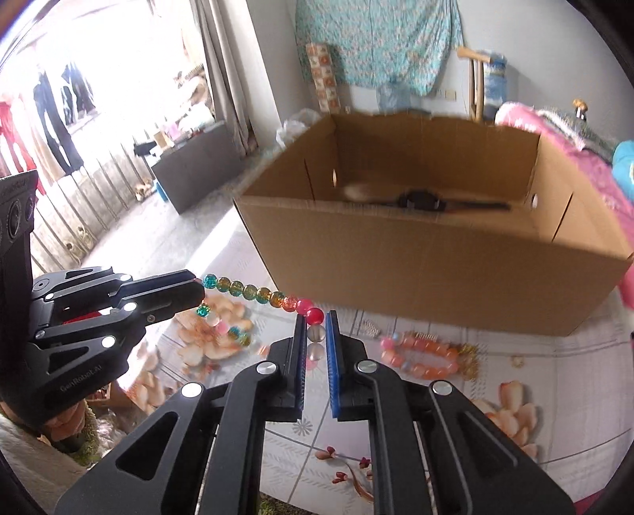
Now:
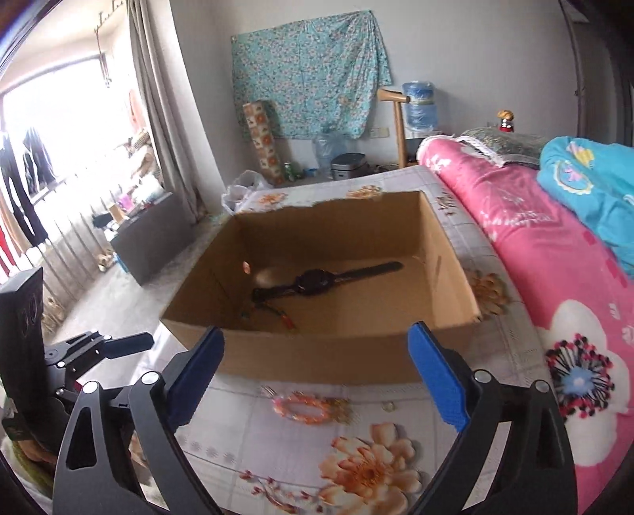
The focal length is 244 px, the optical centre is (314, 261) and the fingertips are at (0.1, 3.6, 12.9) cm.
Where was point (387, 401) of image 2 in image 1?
[515, 354]
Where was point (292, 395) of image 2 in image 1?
[407, 336]
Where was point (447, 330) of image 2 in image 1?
[601, 258]
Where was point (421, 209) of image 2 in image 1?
[540, 150]
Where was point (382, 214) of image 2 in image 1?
[502, 145]
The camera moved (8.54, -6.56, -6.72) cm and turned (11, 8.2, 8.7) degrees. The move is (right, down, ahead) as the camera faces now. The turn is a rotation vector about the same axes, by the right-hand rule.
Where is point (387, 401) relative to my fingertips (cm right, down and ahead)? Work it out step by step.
Same point in image 1: (515, 354)
Lens distortion: too large to triangulate
Estimated depth ≈ 21.9 cm
Right of the camera ≈ 7.8 cm
Down from the camera ≈ 14.8 cm
From the fingertips = (right, down, depth) − fingertips = (7.8, 14.8, 21.9) − (0.1, 3.6, 12.9) = (7.7, 11.2, 9.0) cm
Is that point where the fingertips would close? no
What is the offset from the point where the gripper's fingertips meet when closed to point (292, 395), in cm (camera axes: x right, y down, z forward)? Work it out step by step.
Same point in image 1: (407, 336)
Lens distortion: too large to triangulate
Estimated depth ≈ 24.5 cm
Right of the camera ≈ -2.5 cm
Down from the camera ≈ 15.2 cm
From the fingertips = (right, down, depth) − fingertips = (-2.5, 15.2, 24.5) − (0.1, 3.6, 12.9) = (-2.6, 11.6, 11.6) cm
Is that point where the fingertips would close? no
